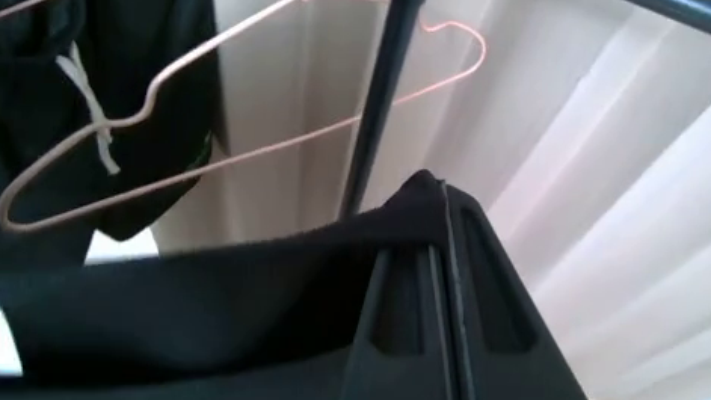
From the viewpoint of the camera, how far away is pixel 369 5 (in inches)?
22.79

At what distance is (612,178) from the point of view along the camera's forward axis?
668 millimetres

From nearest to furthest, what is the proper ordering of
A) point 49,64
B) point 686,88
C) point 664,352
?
point 49,64, point 686,88, point 664,352

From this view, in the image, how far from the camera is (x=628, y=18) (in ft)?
1.624

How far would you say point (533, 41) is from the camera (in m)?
0.555

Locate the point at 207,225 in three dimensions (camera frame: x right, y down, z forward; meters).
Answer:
(-0.323, 0.059, 1.113)

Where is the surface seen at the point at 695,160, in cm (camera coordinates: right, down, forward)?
(44.2, -5.2, 59.7)

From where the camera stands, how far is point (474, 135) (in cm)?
69.5

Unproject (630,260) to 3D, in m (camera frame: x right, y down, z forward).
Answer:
(0.471, 0.103, 0.790)

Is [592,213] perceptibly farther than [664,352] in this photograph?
No

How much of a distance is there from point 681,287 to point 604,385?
55.2cm

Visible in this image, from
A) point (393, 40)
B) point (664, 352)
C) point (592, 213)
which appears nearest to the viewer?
point (393, 40)

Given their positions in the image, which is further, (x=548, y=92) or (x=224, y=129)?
(x=224, y=129)

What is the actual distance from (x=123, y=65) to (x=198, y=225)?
588 millimetres

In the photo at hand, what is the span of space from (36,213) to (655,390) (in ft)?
4.507

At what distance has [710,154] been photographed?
583 mm

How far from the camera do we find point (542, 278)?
35.15 inches

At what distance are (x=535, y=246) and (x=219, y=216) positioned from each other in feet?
2.124

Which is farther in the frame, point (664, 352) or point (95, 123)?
point (664, 352)

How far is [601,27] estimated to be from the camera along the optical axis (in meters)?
0.512

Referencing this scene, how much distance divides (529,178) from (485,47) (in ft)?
0.732

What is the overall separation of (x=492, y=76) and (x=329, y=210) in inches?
17.83

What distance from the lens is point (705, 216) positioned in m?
0.670
